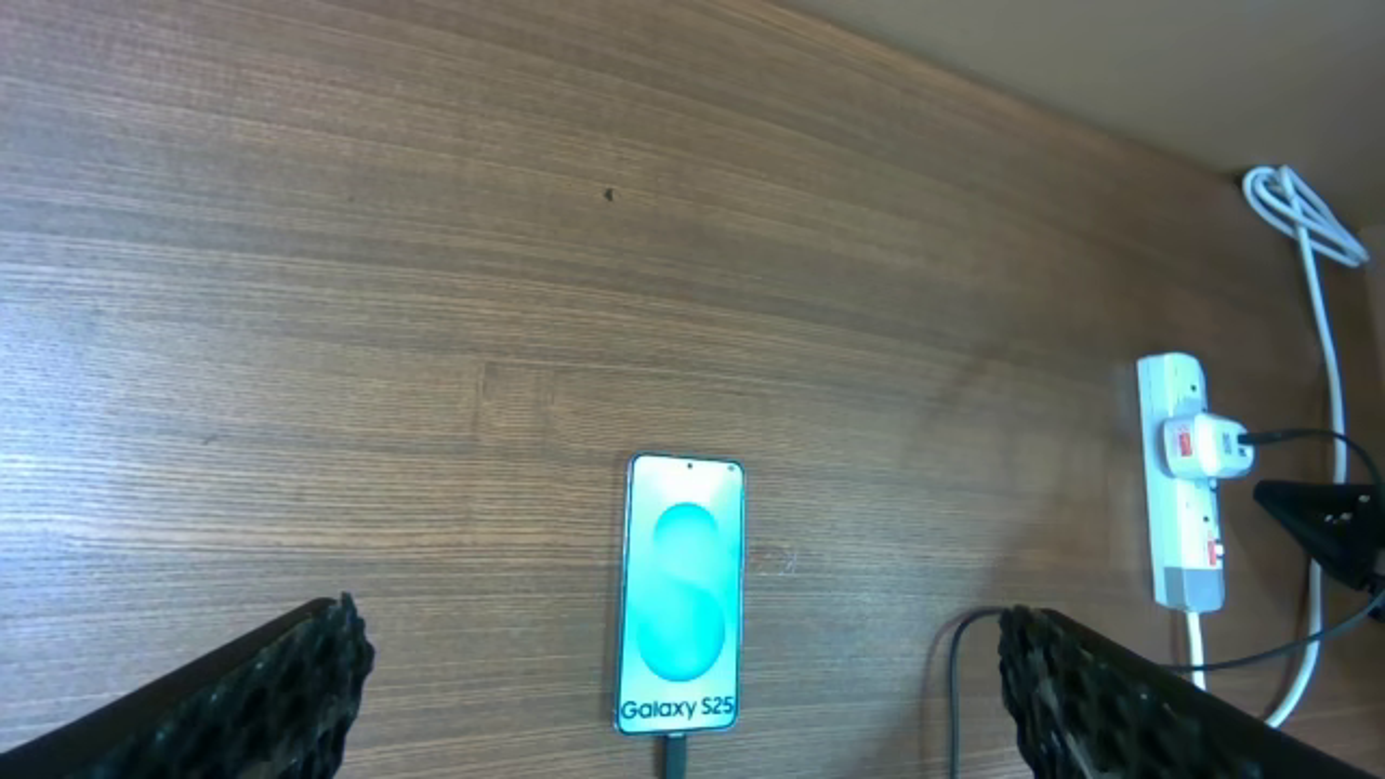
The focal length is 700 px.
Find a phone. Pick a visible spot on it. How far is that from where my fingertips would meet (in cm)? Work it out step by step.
Where the fingertips would meet: at (686, 639), depth ≈ 9.5 cm
Phone: at (684, 494), depth ≈ 38.9 cm
Ahead = object depth - fingertip depth = 38.9 - 9.5 = 29.4 cm
Right of the fingertips ≈ -0.4 cm
Down from the fingertips ≈ 2.3 cm
Distance = √(ahead² + right² + down²) = √(29.4² + (-0.4)² + 2.3²) = 29.5 cm
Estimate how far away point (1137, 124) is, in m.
0.62
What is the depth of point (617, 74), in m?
0.43
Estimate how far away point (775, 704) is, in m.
0.40
